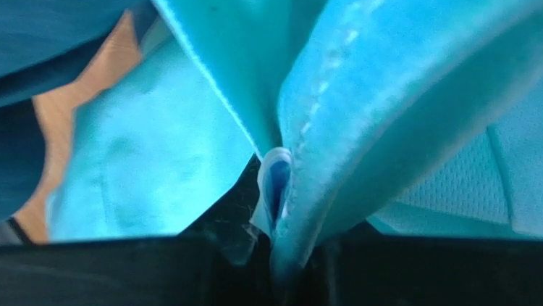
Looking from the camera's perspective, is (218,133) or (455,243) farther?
(218,133)

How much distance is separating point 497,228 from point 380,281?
0.161 m

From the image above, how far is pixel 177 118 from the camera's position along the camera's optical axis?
21.9 cm

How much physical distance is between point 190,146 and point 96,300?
18.7 cm

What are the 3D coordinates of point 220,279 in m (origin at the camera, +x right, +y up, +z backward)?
(-0.005, -0.011, -0.043)

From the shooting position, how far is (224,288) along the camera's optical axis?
0.148 feet

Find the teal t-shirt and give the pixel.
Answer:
[487,14]

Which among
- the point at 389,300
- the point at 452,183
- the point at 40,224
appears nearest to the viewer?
the point at 389,300

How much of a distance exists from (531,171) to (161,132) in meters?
0.157

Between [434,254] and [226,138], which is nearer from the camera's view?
[434,254]

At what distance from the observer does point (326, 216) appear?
0.295 feet

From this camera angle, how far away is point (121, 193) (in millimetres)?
224

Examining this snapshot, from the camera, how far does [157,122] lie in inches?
8.70

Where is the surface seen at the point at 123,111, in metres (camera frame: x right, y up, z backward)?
(-0.070, 0.020, -0.224)

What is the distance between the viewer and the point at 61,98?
1.154 feet

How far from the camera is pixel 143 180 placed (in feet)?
0.729

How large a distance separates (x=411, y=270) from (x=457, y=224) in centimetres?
15.7

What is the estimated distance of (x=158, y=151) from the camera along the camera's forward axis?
221mm
